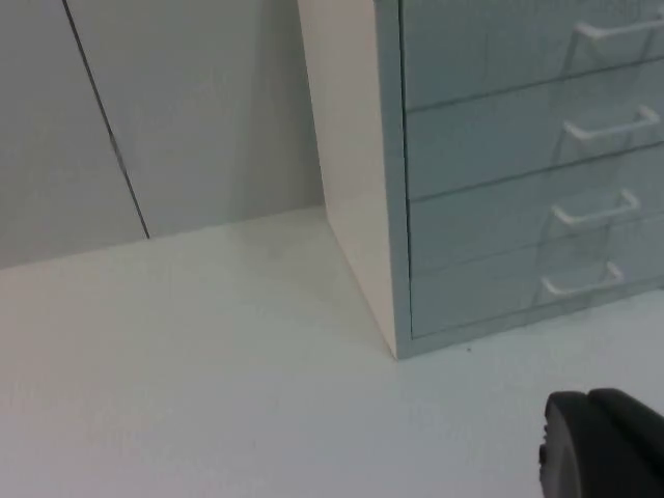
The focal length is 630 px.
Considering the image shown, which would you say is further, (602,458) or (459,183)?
(459,183)

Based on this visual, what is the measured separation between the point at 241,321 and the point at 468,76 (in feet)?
1.125

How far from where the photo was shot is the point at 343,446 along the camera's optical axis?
51.1 centimetres

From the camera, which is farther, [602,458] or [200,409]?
[200,409]

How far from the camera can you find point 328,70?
22.05 inches

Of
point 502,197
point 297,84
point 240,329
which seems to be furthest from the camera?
point 297,84

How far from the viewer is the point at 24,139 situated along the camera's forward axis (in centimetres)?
68.1

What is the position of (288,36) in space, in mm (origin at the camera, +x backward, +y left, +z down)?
(-683, 50, -239)

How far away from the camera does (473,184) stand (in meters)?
0.482

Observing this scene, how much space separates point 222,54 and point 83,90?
5.85 inches

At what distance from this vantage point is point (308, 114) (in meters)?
0.742

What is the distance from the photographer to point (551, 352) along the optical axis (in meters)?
0.574

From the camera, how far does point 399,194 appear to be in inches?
18.44

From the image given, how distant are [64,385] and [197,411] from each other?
0.455ft

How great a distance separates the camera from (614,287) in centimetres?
60.5

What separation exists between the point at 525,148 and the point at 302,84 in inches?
12.73

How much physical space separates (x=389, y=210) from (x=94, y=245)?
17.70 inches

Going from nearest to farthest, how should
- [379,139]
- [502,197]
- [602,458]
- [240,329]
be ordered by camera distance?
1. [602,458]
2. [379,139]
3. [502,197]
4. [240,329]

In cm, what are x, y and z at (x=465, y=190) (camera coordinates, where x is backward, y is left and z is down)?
(-48.5, -9.8, -5.3)

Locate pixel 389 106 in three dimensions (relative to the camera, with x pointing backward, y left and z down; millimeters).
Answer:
(-421, -35, -102)

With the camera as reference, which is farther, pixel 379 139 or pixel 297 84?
pixel 297 84

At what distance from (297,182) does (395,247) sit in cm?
32.1

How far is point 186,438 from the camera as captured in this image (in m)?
0.533
